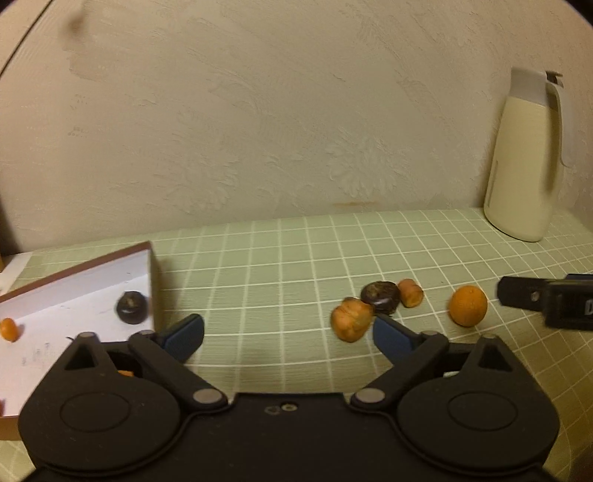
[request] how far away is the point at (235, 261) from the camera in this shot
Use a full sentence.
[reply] The distance between the camera and the point at (235, 261) comes out to 33.2 centimetres.
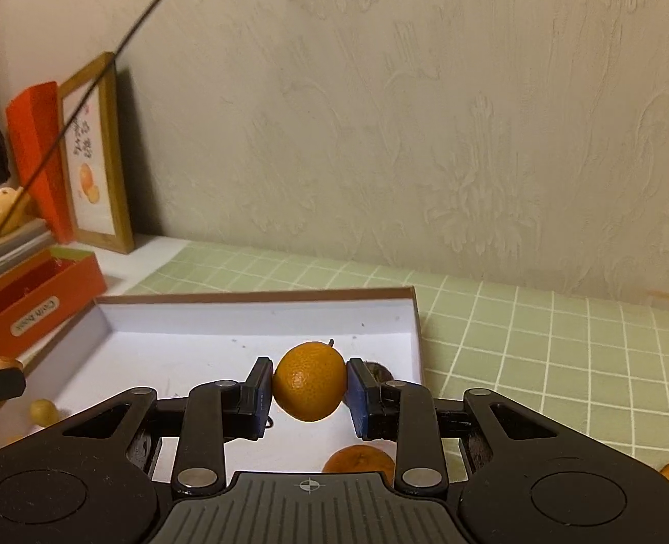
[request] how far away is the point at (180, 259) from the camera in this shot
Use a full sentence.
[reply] The distance between the camera and the point at (180, 259) comes out to 50.3 centimetres.
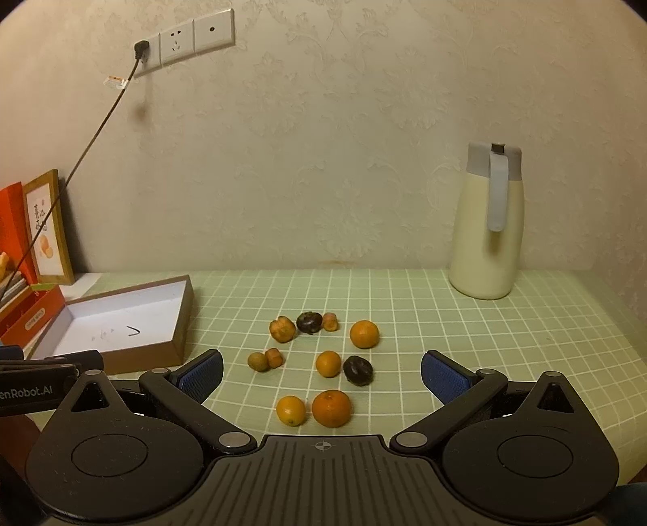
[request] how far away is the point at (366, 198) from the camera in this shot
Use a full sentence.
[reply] The distance between the camera and the point at (366, 198) comes out to 56.7 centimetres.
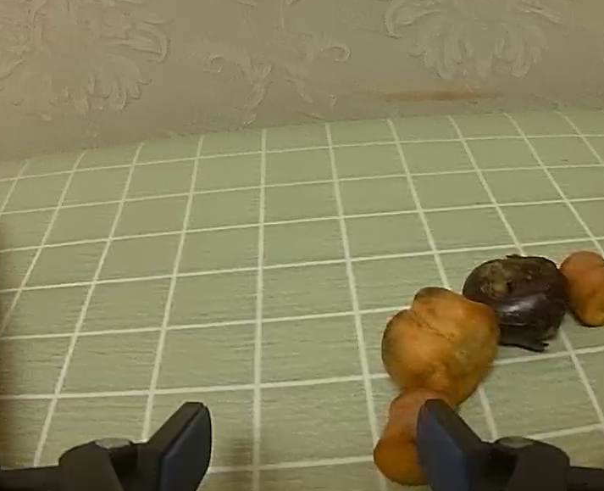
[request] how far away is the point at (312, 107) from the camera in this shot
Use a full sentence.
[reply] The distance between the camera and the point at (312, 107) comes out to 40.1 centimetres.
